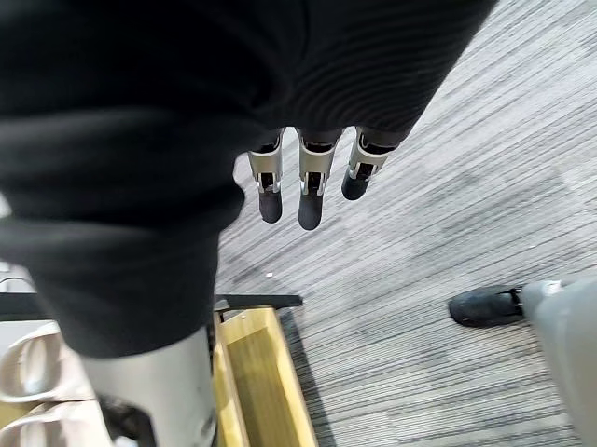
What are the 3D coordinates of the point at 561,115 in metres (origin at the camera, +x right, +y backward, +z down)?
(0.484, -0.491, -0.216)

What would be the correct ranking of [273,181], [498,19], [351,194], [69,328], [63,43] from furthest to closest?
[498,19] → [351,194] → [273,181] → [69,328] → [63,43]

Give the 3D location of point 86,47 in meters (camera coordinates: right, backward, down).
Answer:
(-0.024, -0.033, -0.022)

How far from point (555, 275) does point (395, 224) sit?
27.7 cm

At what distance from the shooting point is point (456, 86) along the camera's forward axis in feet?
1.968

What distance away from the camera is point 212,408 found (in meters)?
0.074

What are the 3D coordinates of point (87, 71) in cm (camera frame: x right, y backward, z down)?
(-2.5, -3.5, -2.0)

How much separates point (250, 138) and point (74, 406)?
1.449 feet

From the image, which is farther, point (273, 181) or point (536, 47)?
point (536, 47)

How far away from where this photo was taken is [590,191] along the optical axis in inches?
17.86

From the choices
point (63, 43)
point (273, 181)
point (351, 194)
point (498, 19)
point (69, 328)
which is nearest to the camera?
point (63, 43)

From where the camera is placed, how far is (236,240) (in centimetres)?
91.8

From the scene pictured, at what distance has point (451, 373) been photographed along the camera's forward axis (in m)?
0.525

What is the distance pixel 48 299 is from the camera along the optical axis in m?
0.050

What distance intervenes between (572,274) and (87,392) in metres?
0.718

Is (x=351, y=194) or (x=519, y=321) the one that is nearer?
(x=351, y=194)

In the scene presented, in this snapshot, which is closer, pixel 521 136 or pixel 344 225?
pixel 521 136

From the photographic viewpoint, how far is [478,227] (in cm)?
53.7

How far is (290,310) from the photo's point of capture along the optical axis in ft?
2.471

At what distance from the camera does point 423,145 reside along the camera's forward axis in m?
0.618

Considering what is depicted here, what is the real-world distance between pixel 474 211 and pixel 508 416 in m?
0.361

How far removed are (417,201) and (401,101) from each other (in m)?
0.590

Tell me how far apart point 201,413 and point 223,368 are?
0.469 metres
